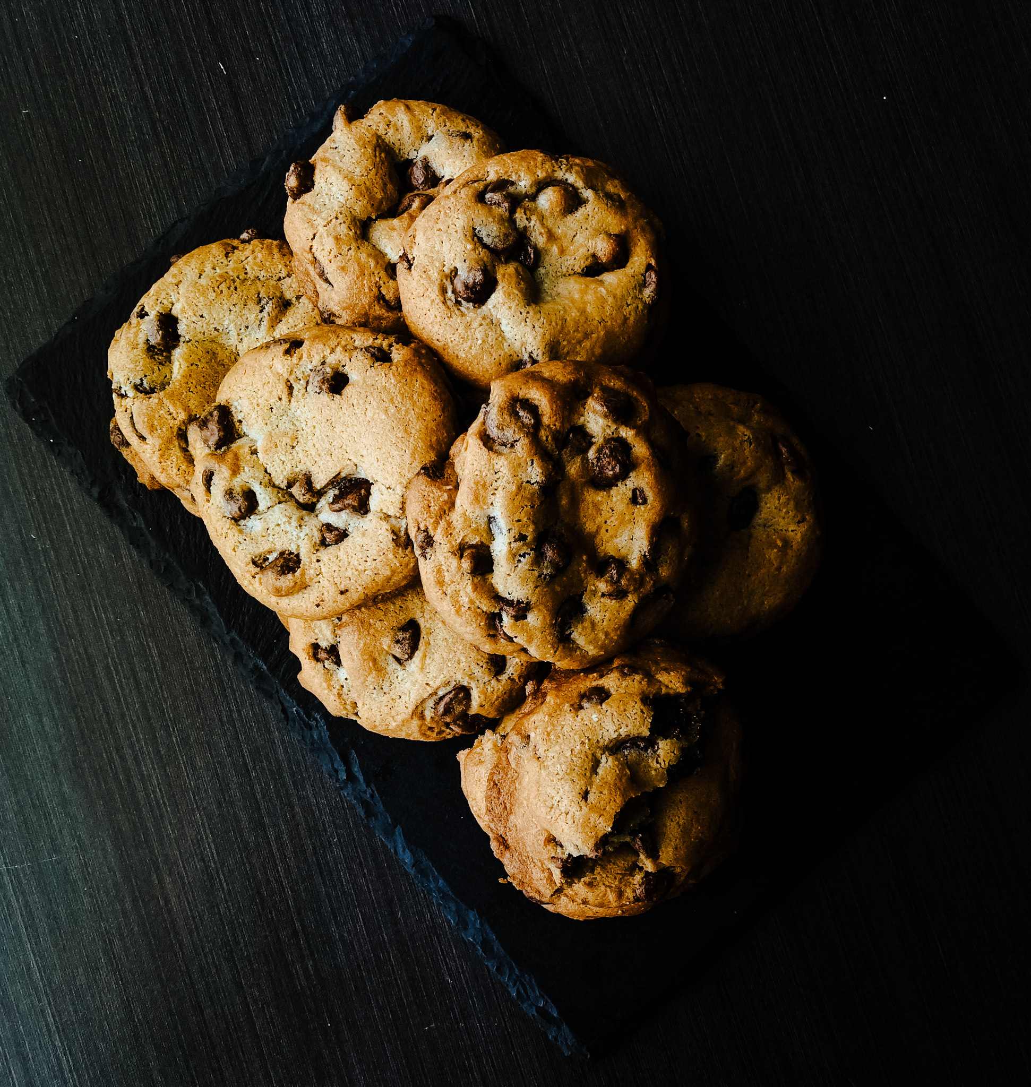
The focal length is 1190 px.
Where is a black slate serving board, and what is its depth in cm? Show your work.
Pixel: (783, 682)
Edge pixels: (136, 263), (828, 842)
Span in the image = √((828 − 136)² + (842 − 263)²) = 902 px
True span ≈ 30.0 cm
Depth = focal length × true span / span in the image = 1190 × 30.0 / 902 = 39.6 cm
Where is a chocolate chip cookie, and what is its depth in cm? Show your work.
Pixel: (558, 516)
Edge pixels: (488, 651), (630, 371)
Span in the image = √((630 − 488)² + (651 − 371)²) = 314 px
True span ≈ 8.1 cm
Depth = focal length × true span / span in the image = 1190 × 8.1 / 314 = 30.7 cm
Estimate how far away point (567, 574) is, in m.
0.307
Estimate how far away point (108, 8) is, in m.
0.438
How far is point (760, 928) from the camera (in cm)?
40.3
